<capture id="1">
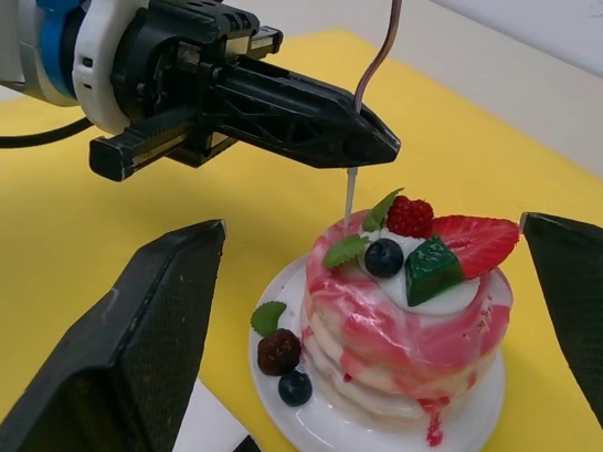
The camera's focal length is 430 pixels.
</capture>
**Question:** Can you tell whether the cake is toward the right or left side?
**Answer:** Right

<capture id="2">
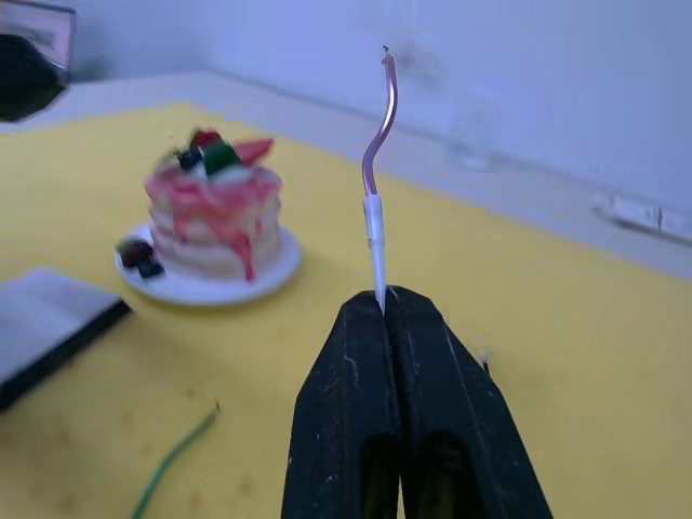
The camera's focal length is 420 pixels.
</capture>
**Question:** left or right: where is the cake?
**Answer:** Left

